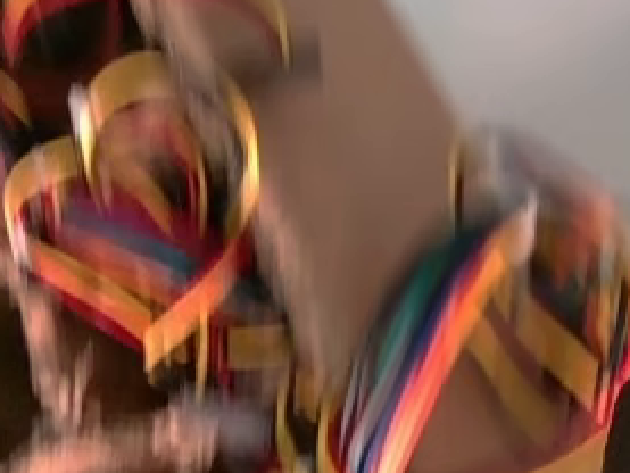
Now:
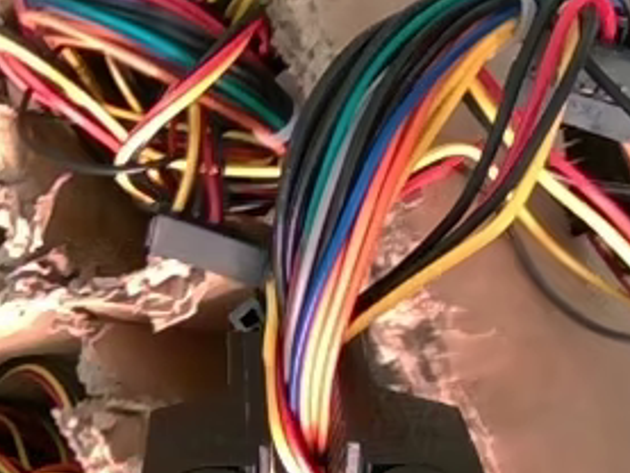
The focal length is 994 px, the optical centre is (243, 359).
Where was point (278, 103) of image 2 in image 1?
[264, 305]
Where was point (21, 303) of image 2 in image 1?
[66, 464]
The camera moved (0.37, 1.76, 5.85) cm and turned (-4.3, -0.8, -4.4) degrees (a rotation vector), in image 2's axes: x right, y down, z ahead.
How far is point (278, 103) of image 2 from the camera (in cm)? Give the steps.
Match in image 1: (264, 305)
Lens distortion: small
Corrected for the turn = (264, 305) rotated by (4.3, 0.8, 4.4) degrees = (285, 232)
Shift in y = 232 - 103 = 129 px
Pixels from centre = 232 - 359 = -127 px
Depth = (focal length * move down - pixels from centre * move ahead) / shift = (994 * 1.76 - (-127) * 5.85) / 129 = (1749.44 - (-742.95)) / 129 = 2492.39 / 129 = 19.3 cm
